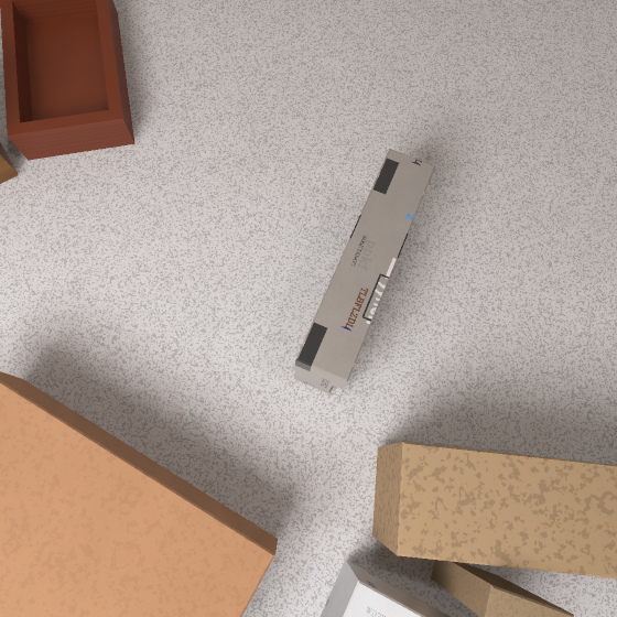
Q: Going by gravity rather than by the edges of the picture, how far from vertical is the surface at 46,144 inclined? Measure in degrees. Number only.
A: 0
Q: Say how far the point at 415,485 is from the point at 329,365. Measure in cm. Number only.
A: 6.6
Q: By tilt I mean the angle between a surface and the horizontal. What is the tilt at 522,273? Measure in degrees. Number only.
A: 0
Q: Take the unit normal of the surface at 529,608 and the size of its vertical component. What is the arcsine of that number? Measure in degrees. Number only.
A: 90
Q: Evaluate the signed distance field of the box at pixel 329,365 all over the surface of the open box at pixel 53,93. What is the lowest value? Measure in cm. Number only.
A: 15.9
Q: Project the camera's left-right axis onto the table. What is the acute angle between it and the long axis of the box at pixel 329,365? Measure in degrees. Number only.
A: 67
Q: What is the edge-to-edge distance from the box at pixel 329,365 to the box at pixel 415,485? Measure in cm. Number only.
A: 3.6
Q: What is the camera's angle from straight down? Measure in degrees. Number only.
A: 17
